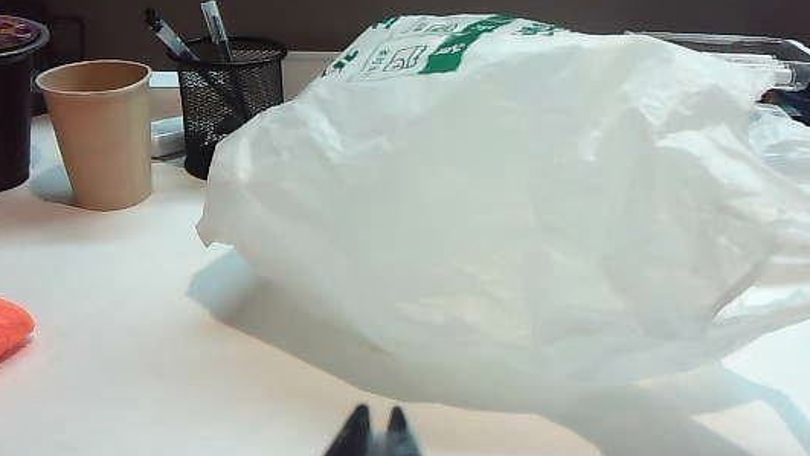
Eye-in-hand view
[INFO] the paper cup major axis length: 110 millimeters
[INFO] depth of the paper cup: 472 millimeters
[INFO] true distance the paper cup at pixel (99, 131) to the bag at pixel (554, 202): 327 millimeters
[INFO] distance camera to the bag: 314 millimeters
